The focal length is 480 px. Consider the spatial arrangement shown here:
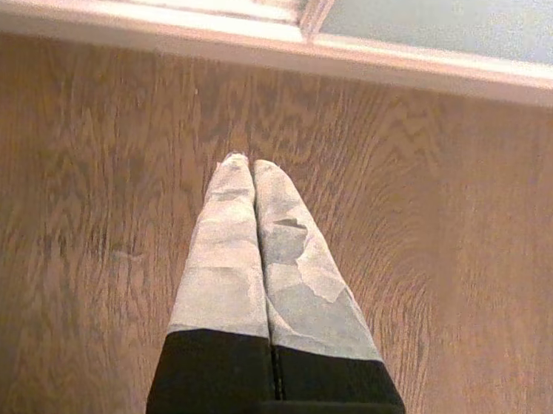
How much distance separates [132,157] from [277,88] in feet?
0.76

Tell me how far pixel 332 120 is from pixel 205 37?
0.714ft

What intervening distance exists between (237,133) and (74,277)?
30.1cm

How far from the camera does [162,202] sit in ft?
2.12

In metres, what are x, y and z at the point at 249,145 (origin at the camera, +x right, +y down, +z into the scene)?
(-0.040, -0.088, 0.675)

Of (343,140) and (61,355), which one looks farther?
(343,140)

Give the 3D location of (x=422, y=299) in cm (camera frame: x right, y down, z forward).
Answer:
(20.2, 13.1, 71.1)

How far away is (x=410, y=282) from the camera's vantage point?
709 mm

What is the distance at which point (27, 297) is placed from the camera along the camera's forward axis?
1.963 feet

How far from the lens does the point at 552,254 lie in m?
0.76

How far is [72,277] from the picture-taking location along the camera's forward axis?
613mm

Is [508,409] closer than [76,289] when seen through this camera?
No

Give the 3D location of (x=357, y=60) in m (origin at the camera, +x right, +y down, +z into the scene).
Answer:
(0.104, -0.192, 0.639)

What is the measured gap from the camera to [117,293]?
2.044 ft

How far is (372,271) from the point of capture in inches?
27.53

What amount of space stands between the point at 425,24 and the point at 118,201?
0.44 metres

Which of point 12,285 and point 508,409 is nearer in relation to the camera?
point 12,285

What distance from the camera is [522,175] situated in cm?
75.5

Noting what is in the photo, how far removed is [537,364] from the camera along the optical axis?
2.417ft

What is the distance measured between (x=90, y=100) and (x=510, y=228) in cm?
63.3

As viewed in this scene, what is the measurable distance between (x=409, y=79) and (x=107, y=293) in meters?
0.52
